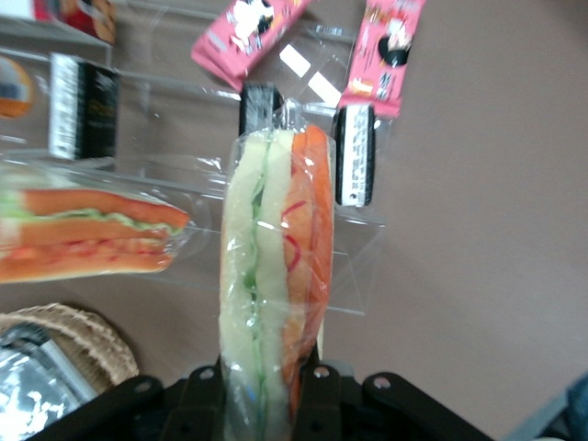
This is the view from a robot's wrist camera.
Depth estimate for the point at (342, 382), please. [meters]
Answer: Maybe 0.104m.
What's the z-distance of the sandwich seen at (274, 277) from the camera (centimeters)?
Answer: That's 12.4cm.
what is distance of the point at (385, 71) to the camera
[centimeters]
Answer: It's roughly 32.0cm from the lens.
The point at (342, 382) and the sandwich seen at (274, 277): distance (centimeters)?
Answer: Looks like 4.0cm.
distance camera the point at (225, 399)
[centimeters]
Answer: The point at (225, 399) sits about 11.2cm away.
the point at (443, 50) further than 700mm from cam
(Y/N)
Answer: N
